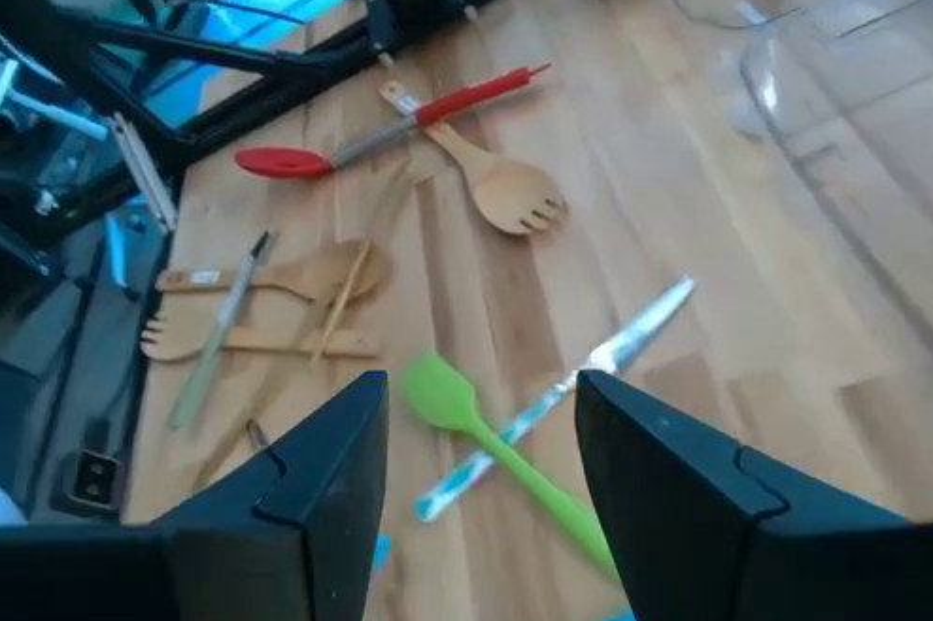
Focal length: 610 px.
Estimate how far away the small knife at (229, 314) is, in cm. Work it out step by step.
Real size ≈ 21.1 cm
Edges: (177, 429), (269, 230)
Apparent size = √((269 − 177)² + (429 − 230)²) = 219 px
Depth = focal length × real size / apparent size = 610 × 21.1 / 219 = 58.8 cm
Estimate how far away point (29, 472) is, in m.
2.099
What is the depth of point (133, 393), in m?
0.602
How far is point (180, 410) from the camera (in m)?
0.533
